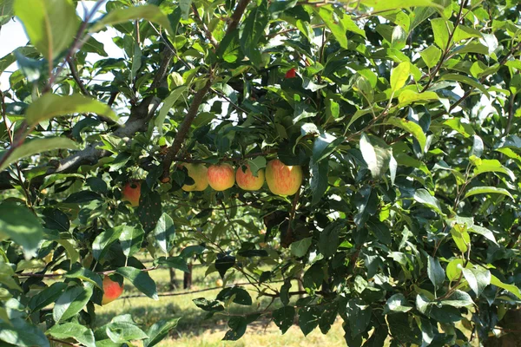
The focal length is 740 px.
**From the camera, how far is the ripening apple located at (283, 178)?
Options: 0.7 meters | 0.2 meters | 0.4 meters | 1.4 meters**
1.4 meters

**Range to the thick branch located at (184, 130)?
Options: 1.3 meters | 2.5 meters**
1.3 meters

**Report the depth value at the cluster of apples.
Options: 2.7 meters | 0.4 meters | 1.5 meters | 0.8 meters**
1.5 meters

